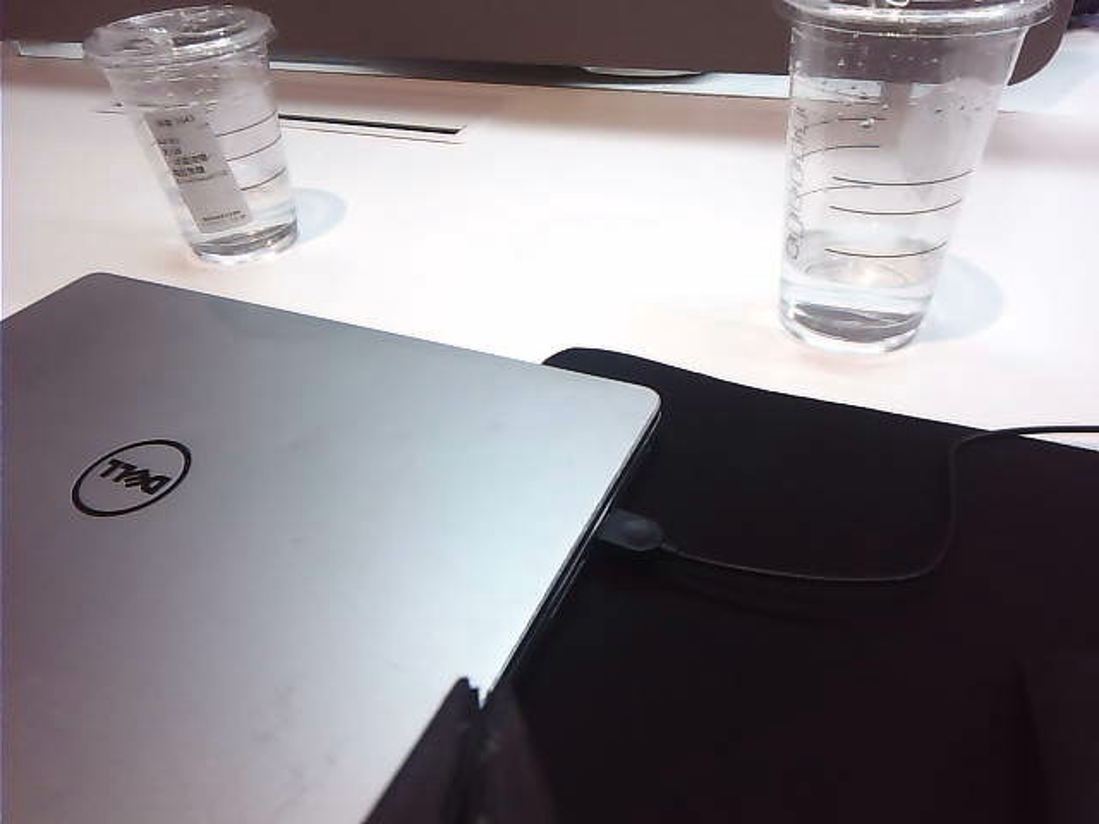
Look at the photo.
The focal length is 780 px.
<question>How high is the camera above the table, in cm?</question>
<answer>Roughly 20.9 cm</answer>
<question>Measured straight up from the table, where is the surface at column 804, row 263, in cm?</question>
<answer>Roughly 4.1 cm</answer>
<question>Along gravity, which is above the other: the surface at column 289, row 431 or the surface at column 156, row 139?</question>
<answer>The surface at column 156, row 139</answer>
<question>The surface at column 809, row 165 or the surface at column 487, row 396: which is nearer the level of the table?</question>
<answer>The surface at column 487, row 396</answer>
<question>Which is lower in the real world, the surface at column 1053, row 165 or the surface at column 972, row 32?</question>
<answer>The surface at column 1053, row 165</answer>
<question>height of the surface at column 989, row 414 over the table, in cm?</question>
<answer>Roughly 0.0 cm</answer>
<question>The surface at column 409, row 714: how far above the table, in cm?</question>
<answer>Roughly 2.6 cm</answer>
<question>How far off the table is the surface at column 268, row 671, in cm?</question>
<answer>Roughly 2.6 cm</answer>
